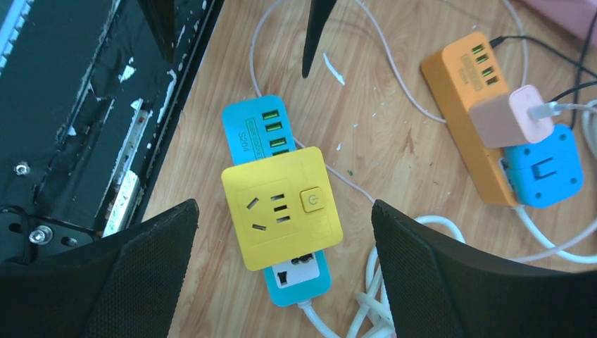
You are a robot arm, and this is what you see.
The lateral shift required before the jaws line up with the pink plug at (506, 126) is 17.0 centimeters to the right.
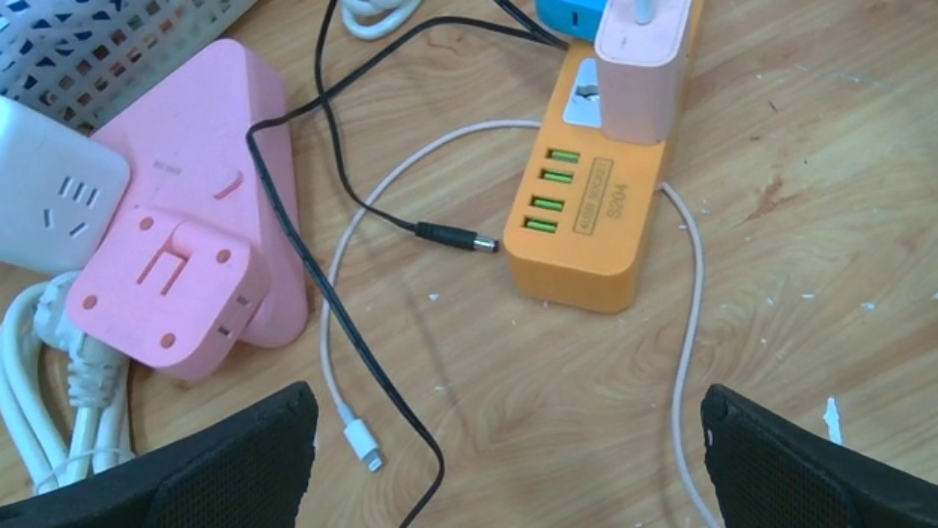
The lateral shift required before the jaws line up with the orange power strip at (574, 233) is 2.3 centimeters to the right.
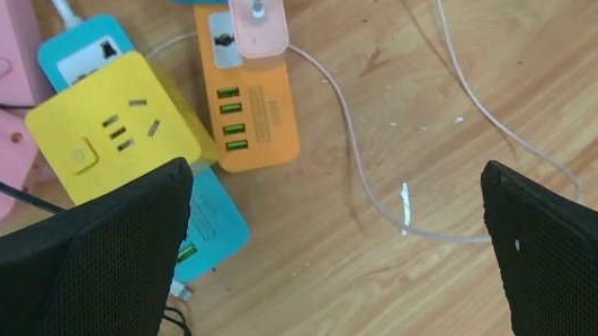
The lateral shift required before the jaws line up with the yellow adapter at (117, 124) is 9.7 centimeters to the left.
